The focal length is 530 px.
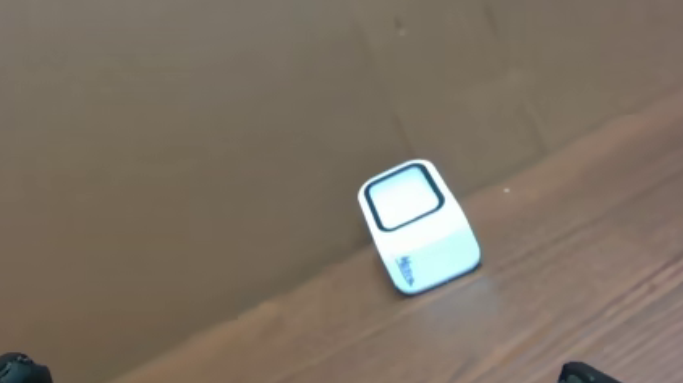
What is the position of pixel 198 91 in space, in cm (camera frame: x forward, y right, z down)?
(58.8, -16.4, -11.4)

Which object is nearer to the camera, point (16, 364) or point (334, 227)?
point (16, 364)

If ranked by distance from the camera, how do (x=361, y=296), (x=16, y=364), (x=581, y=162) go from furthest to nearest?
(x=581, y=162)
(x=361, y=296)
(x=16, y=364)

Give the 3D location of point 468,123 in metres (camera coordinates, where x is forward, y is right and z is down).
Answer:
(0.645, 0.150, -0.081)

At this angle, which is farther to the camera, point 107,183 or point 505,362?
point 107,183

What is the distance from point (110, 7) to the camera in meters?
0.55

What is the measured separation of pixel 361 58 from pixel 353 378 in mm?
345

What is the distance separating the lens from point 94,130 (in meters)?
0.59

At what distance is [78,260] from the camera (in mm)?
633

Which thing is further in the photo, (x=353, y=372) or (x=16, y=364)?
(x=353, y=372)

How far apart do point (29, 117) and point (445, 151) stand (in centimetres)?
48.9

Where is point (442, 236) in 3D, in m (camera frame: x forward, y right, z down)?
(0.514, 0.096, 0.044)

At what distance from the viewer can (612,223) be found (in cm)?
50.4

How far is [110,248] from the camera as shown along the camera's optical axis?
633mm

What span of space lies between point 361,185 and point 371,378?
0.26 metres

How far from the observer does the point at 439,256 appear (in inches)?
20.43

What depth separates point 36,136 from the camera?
0.58 metres

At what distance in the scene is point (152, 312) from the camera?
2.192 ft

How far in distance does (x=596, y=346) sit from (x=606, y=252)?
11.1cm

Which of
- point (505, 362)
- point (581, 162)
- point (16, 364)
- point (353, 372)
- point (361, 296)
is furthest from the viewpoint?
point (581, 162)

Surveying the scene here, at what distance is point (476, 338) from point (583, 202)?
202 mm

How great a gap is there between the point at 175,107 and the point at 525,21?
409 mm

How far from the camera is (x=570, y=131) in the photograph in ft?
2.19
